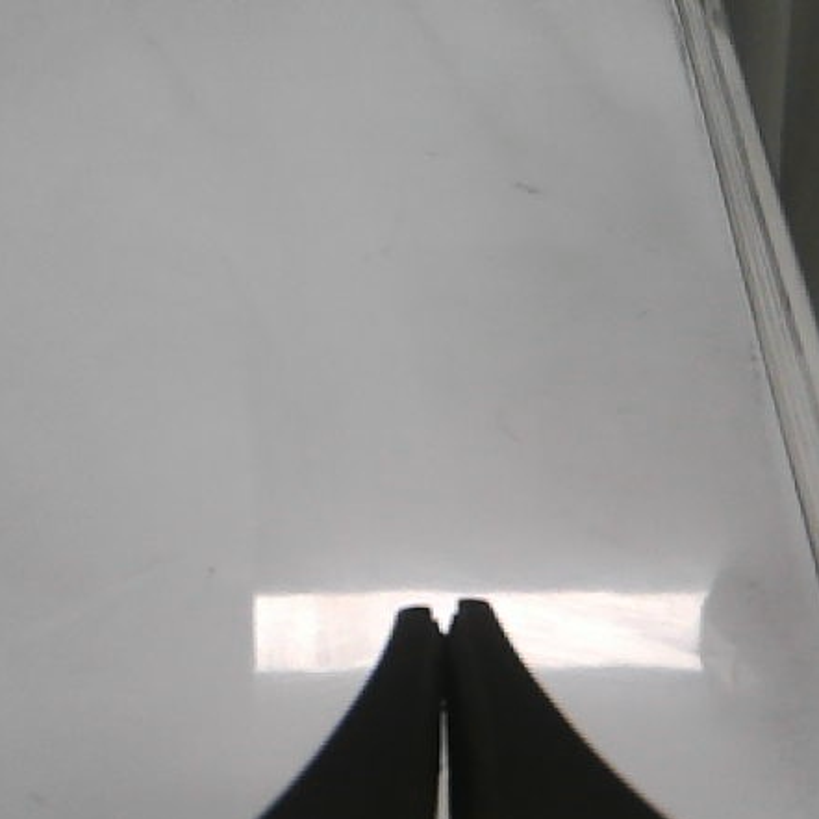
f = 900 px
Is the board @ column 312, row 278 still farther away than 18 in along the line the tool tip is pointing?

no

By how much, and which way, is the board @ column 312, row 278 off to the side of the gripper, in inches? Use a full sentence.

For the fingers to line up with the board @ column 312, row 278, the hand should shift 1.7 in to the left.

Looking through the gripper camera, what's the vertical distance between the gripper's aim line and the board @ column 312, row 278, in inches? Use a full sentence.

To bring the jaws onto the board @ column 312, row 278 vertically in the wrist view, the gripper should travel 0.4 in up.

